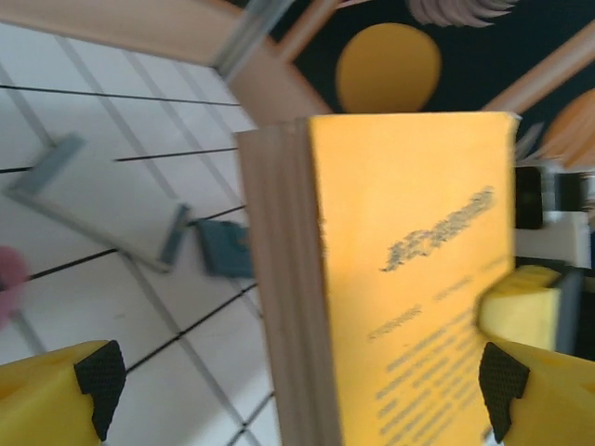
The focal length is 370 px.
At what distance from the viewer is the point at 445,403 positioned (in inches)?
6.13

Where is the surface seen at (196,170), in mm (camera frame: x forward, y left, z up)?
(496, 134, 74)

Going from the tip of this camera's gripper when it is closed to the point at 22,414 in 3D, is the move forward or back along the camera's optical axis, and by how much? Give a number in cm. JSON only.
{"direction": "back", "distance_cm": 3.2}

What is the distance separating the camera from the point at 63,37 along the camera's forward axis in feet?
1.516

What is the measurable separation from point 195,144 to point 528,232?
43.4 centimetres

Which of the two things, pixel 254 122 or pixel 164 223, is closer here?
pixel 164 223

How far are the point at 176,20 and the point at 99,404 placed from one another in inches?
25.87

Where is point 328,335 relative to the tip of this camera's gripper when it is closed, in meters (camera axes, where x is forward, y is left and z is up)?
(0.019, -0.009, 0.000)

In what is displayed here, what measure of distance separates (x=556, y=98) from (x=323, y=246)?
2.051 feet

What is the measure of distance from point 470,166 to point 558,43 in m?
0.550

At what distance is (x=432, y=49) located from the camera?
61.5 cm

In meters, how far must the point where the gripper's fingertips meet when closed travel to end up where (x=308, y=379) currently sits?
0.037

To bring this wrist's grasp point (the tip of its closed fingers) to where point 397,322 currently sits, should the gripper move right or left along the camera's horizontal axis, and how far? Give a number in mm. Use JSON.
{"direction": "right", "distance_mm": 35}

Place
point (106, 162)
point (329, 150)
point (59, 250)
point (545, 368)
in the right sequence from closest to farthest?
point (545, 368) → point (329, 150) → point (59, 250) → point (106, 162)

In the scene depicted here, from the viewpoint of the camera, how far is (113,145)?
0.416 m

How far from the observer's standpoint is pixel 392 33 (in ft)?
2.087

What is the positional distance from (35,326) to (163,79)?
43.3cm

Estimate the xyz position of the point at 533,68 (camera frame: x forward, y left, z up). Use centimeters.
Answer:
(55.9, -36.5, 24.1)

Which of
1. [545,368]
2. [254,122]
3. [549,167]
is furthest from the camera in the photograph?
[254,122]

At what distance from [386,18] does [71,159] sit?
1.821 ft

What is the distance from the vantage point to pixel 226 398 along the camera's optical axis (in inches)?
12.98

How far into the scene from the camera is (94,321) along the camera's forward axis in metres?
0.289

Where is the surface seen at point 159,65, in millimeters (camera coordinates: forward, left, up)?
(586, 219, 256)

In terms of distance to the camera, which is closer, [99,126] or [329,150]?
[329,150]

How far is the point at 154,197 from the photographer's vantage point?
0.405 metres

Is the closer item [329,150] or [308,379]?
[329,150]

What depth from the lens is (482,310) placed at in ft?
0.565
